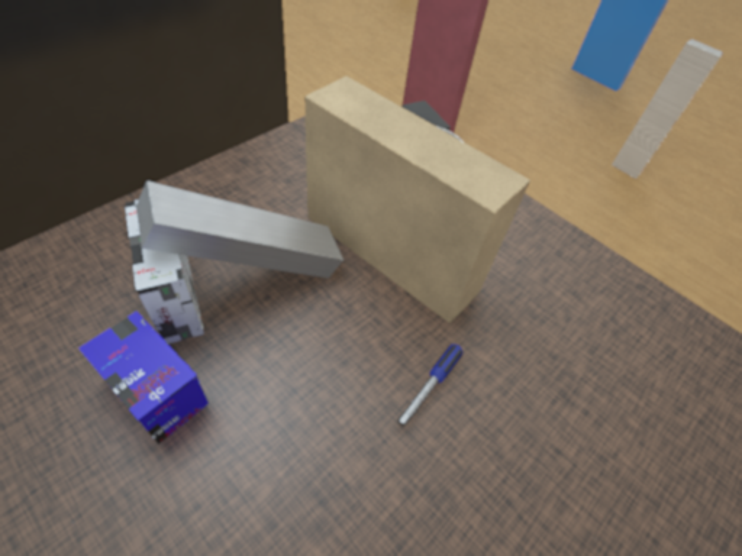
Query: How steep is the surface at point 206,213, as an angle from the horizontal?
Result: 33°
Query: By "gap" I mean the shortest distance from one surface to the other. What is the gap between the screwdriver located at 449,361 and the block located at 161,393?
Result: 175 mm
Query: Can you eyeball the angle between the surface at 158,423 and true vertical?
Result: 0°
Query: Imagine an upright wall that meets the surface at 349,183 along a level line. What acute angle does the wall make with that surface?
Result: 0°
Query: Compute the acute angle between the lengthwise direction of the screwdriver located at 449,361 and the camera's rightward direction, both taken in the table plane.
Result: 53°
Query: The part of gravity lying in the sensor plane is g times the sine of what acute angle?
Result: 38°
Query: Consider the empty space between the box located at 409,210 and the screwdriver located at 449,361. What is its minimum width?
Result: 31 mm
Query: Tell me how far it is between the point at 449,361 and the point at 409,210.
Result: 154 mm
